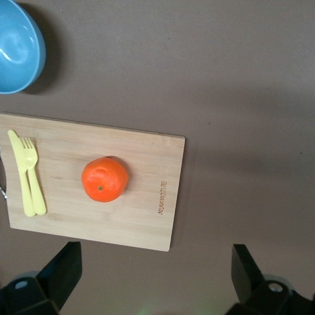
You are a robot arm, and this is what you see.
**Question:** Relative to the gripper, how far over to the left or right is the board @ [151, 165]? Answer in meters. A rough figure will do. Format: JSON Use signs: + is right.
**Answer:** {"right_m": -0.03}

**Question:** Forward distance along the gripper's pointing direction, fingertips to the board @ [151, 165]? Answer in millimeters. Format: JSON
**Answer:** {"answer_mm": 293}

